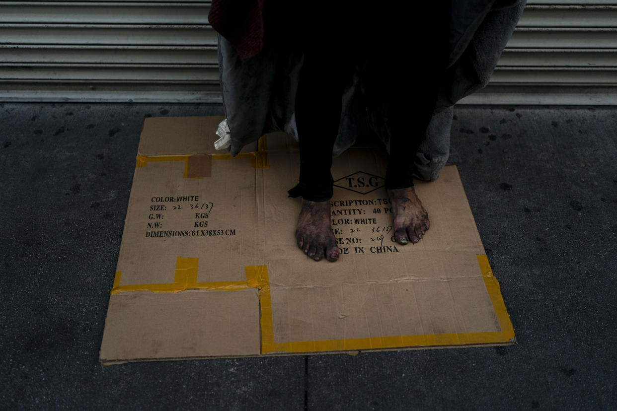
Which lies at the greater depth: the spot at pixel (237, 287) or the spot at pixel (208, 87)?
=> the spot at pixel (208, 87)
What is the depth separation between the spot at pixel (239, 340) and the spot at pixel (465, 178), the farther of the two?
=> about 0.40 metres
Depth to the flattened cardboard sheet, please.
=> about 1.66 metres
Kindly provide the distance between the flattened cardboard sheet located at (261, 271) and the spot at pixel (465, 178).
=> about 0.72 metres
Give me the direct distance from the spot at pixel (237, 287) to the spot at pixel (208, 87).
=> about 0.86 metres
